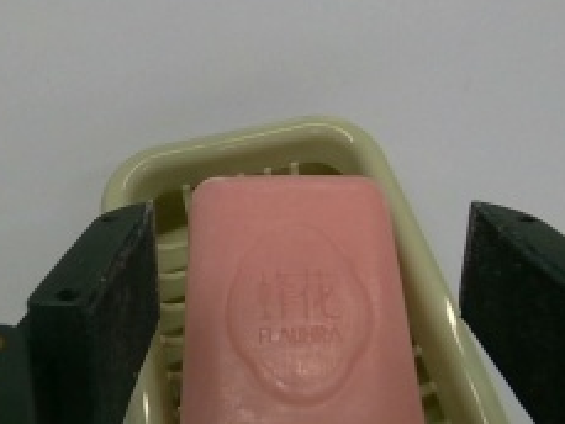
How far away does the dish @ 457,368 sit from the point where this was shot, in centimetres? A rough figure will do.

13 cm.

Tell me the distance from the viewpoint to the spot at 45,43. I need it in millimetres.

221 mm.

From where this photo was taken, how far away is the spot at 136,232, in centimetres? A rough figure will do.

8 cm.

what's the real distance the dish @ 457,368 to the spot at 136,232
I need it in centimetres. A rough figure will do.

9 cm.

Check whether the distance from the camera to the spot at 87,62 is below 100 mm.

No.

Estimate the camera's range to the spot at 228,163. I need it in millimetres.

163 mm.

